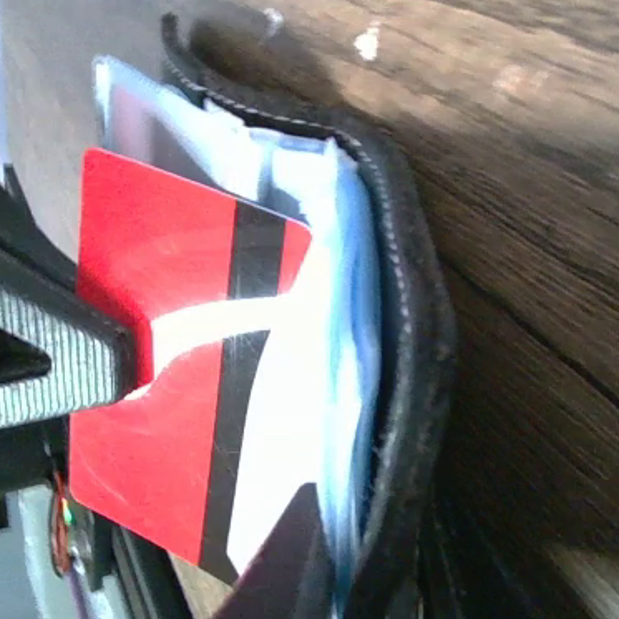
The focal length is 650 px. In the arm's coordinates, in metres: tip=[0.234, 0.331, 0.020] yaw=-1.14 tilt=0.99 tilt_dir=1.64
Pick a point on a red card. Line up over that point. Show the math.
Red card: pixel (168, 244)
Where the gripper would land: (427, 504)
Gap right in the picture ≈ -0.047 m
Gap up in the picture ≈ 0.038 m
Picture right, in the arm's axes = (cos(yaw), sin(yaw)) = (cos(-1.14), sin(-1.14)) = (0.418, -0.909)
Picture up, in the arm's axes = (-sin(yaw), cos(yaw)) = (0.909, 0.418)
Move = gap right · picture right + gap up · picture up = -0.047 · (0.418, -0.909) + 0.038 · (0.909, 0.418) = (0.015, 0.059) m
Target = tip + move = (0.234, 0.331) + (0.015, 0.059) = (0.249, 0.390) m
Length of the move = √(0.015² + 0.059²) = 0.061 m
Lined up to begin with (within 0.02 m)? 0.061 ≥ 0.02, so no
